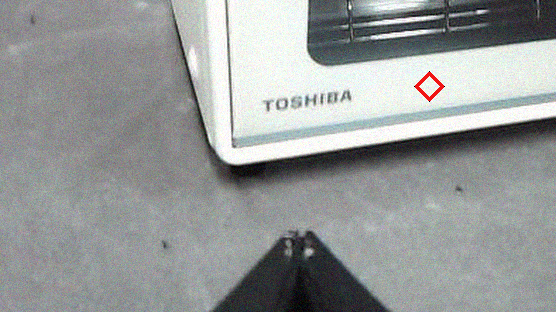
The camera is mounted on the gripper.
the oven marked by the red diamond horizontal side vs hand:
right
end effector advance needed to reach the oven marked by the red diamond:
7.1 inches
